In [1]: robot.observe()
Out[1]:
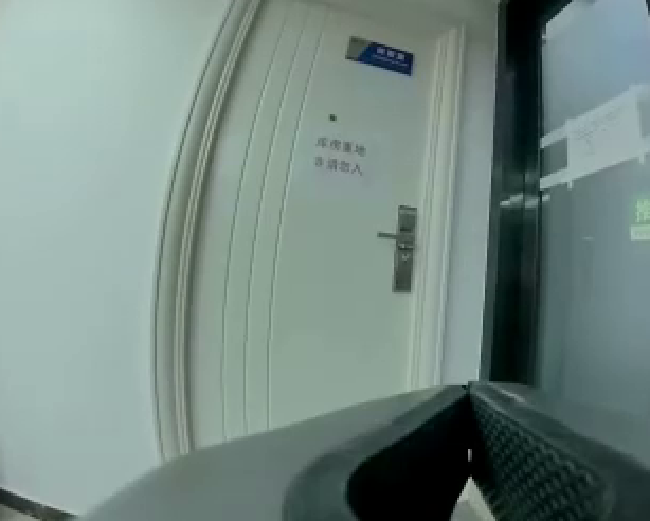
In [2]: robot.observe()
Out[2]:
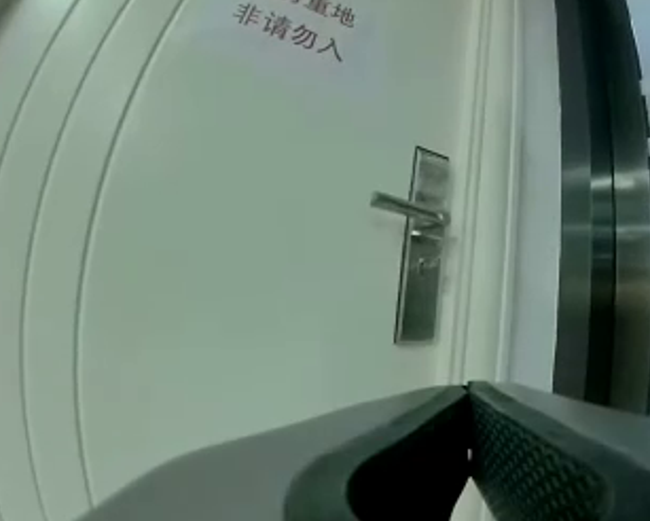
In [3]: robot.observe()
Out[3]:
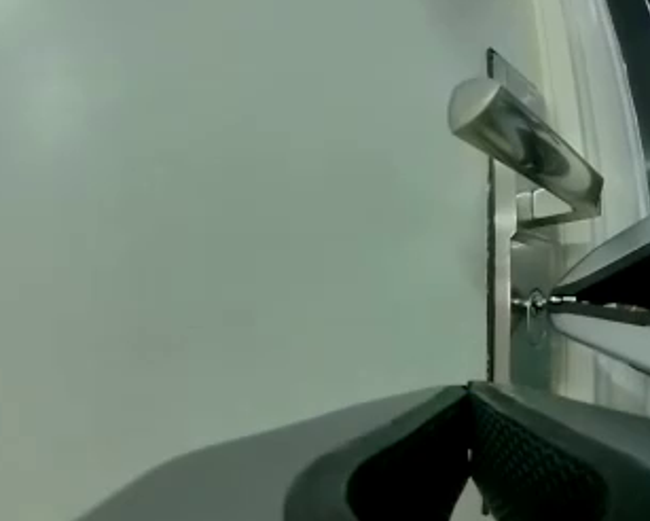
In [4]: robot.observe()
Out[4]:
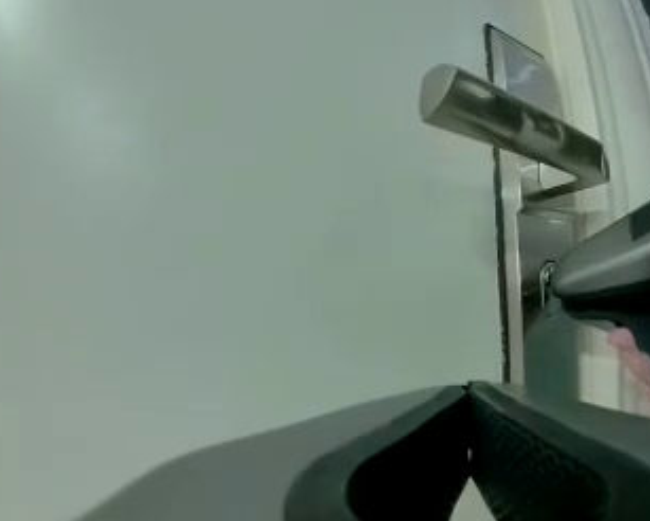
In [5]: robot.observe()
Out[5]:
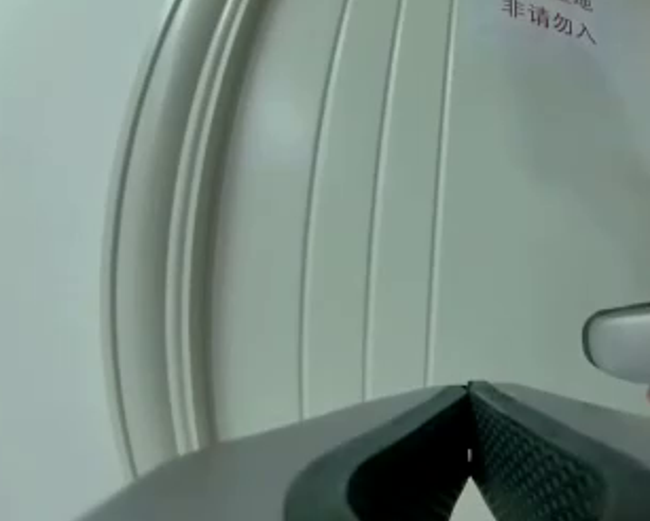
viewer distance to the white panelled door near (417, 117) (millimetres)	398
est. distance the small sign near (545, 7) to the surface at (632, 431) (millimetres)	636
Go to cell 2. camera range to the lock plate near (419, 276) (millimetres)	508
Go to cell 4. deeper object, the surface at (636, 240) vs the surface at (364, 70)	surface at (364, 70)
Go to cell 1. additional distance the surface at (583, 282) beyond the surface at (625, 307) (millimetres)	177
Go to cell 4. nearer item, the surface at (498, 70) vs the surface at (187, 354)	surface at (187, 354)
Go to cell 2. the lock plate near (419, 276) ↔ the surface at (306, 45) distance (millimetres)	419
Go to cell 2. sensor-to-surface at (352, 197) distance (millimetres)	491
